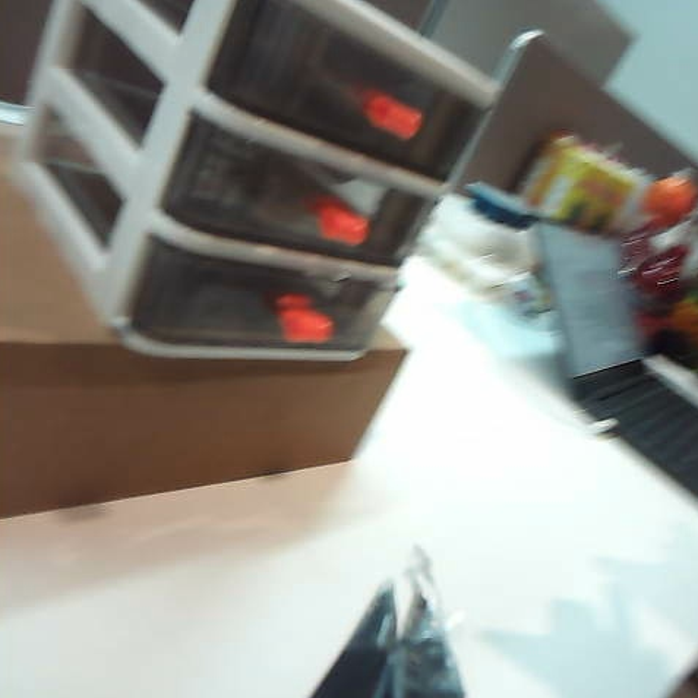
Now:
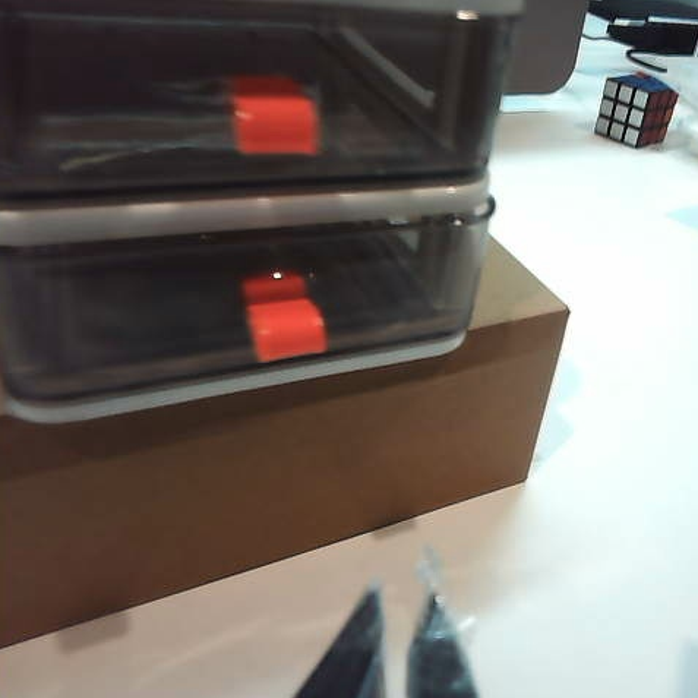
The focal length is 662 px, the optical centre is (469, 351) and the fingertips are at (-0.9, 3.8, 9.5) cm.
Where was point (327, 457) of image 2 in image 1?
[261, 415]
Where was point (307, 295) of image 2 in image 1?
[314, 310]
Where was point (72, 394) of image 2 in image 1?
[175, 339]
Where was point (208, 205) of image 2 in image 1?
[288, 255]
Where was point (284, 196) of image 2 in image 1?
[322, 259]
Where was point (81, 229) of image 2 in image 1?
[233, 254]
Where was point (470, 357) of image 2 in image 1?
[357, 366]
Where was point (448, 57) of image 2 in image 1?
[388, 203]
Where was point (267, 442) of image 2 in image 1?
[236, 397]
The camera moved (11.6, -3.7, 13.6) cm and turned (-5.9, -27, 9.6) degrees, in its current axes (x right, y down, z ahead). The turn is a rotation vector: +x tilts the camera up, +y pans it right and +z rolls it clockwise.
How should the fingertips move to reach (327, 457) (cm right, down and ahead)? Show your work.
Match in image 1: (261, 415)
Lens distortion: small
Without the rotation = (261, 415) rotated by (5.9, 27, -9.6) degrees = (587, 351)
Disparity in x = 587 - 327 = 260 px
Pixels from centre = 587 - 469 = 118 px
Depth = (focal length · move right - pixels from centre · move ahead) / disparity = (662 · 11.6 - 118 · 13.6) / 260 = (7679.2 - 1604.8) / 260 = 6074.4 / 260 = 23.4 cm
Right of the camera = (x - centre x) · depth / focal length = (327 - 469) · 23.4 / 662 = -5.0 cm
Down from the camera = (y - centre y) · depth / focal length = (457 - 351) · 23.4 / 662 = 3.7 cm
Offset = (right, down, depth) - fingertips = (-5.0, 3.7, 23.4) - (-0.9, 3.8, 9.5) = (-4.1, -0.1, 13.9) cm
Between the fingers? no
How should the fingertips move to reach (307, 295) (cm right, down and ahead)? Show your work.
Match in image 1: (314, 310)
Lens distortion: small
Without the rotation = (314, 310) rotated by (5.9, 27, -9.6) degrees = (620, 240)
Disparity in x = 620 - 307 = 313 px
Pixels from centre = 620 - 469 = 151 px
Depth = (focal length · move right - pixels from centre · move ahead) / disparity = (662 · 11.6 - 151 · 13.6) / 313 = (7679.2 - 2053.6) / 313 = 5625.6 / 313 = 18.0 cm
Right of the camera = (x - centre x) · depth / focal length = (307 - 469) · 18.0 / 662 = -4.4 cm
Down from the camera = (y - centre y) · depth / focal length = (295 - 351) · 18.0 / 662 = -1.5 cm
Offset = (right, down, depth) - fingertips = (-4.4, -1.5, 18.0) - (-0.9, 3.8, 9.5) = (-3.5, -5.3, 8.5) cm
Between the fingers? no
